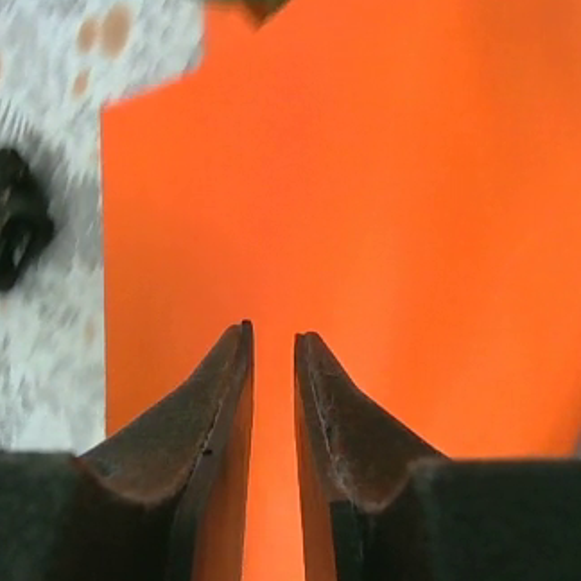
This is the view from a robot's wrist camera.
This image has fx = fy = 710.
**Question:** Would moving the gripper 5 centimetres in its pointing direction leave it still before the bright orange paper sheet at [433, 171]?
**Answer:** Yes.

**Question:** Lateral offset, tool tip to the bright orange paper sheet at [433, 171]? (Unit: centimeters)
**Answer:** 5.8 centimetres right.

